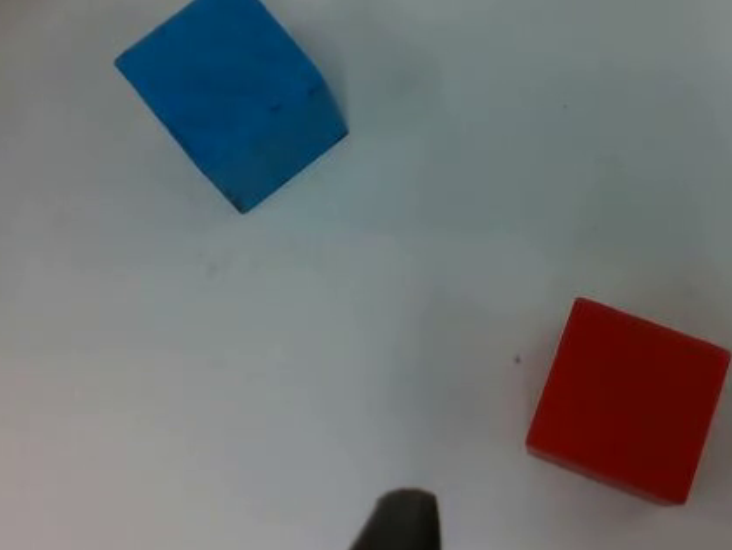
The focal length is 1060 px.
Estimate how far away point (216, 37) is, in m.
0.343
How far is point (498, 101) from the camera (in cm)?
38.6
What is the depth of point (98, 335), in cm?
37.2
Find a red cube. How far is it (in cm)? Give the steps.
Pixel: (628, 397)
Endpoints: (548, 374), (710, 432)
Apparent size = sqrt((710 - 548)**2 + (432 - 374)**2) = 172 px
Physical size ~ 4.9 cm
Distance from the camera = focal length * physical size / apparent size = 1060 * 4.9 / 172 = 30.2 cm
